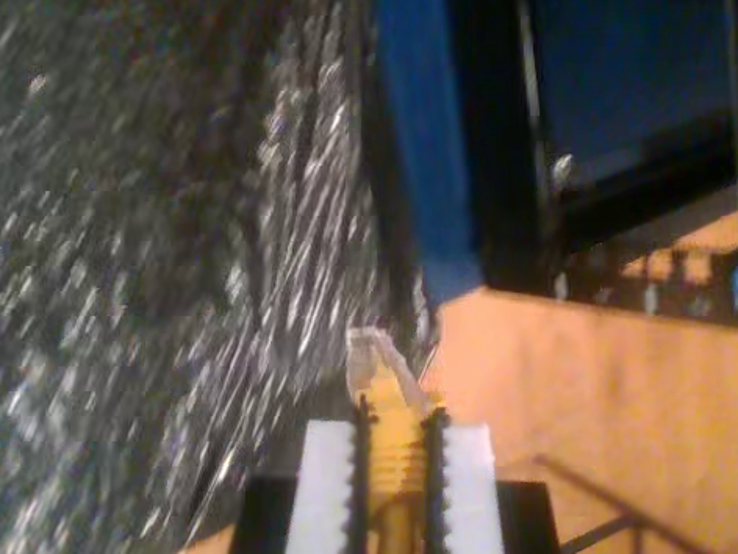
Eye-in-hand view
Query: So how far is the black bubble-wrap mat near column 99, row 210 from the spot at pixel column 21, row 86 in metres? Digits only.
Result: 0.040
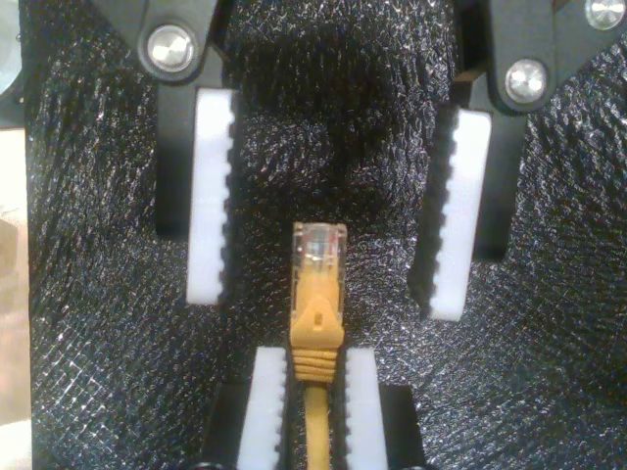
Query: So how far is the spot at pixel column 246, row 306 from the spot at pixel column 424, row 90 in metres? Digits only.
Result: 0.196
